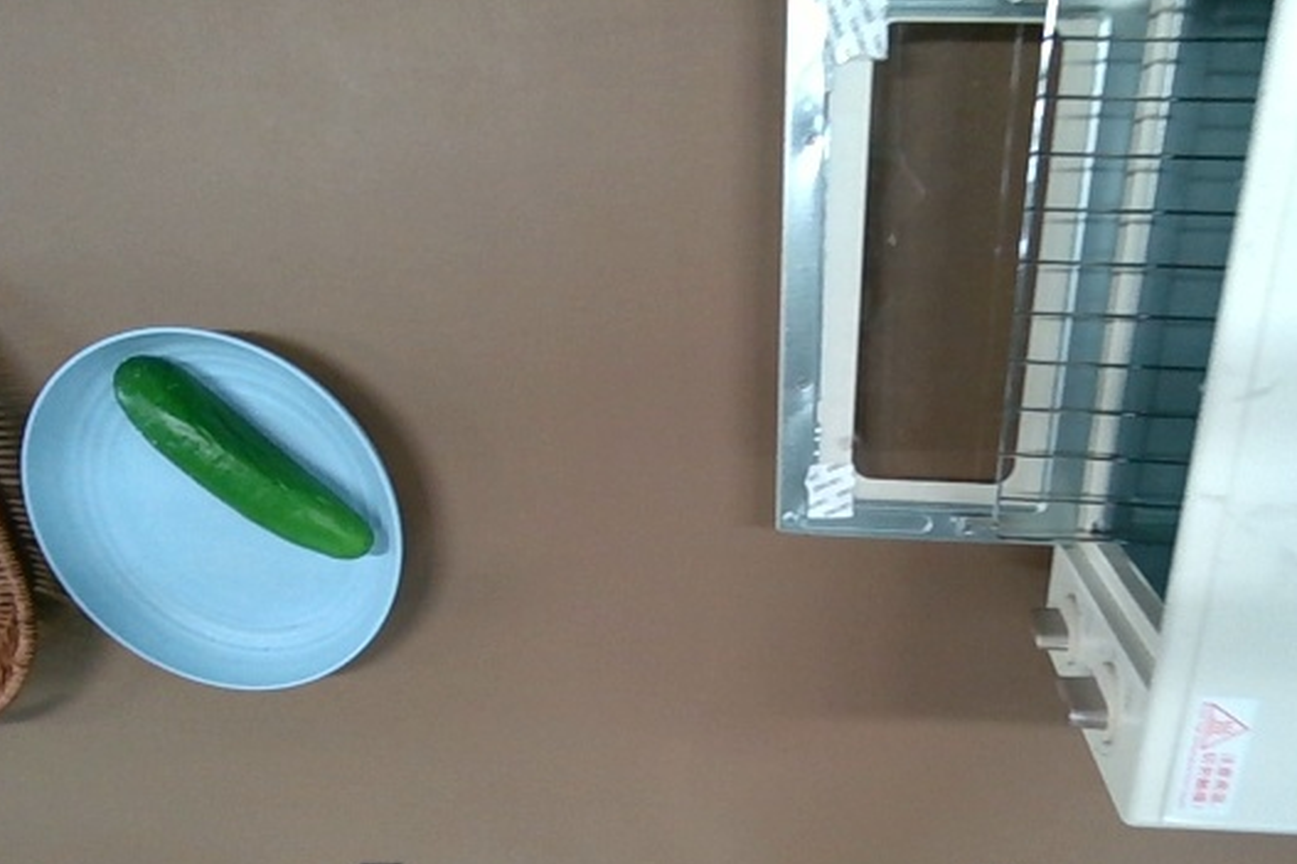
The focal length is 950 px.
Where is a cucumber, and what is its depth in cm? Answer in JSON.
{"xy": [242, 454], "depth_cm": 52.4}
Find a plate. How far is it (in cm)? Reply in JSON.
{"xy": [139, 569], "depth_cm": 58.3}
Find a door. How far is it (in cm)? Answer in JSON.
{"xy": [810, 276], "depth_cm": 48.0}
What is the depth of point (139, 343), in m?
0.523
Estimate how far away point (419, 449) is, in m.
0.557
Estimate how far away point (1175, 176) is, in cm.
43.9
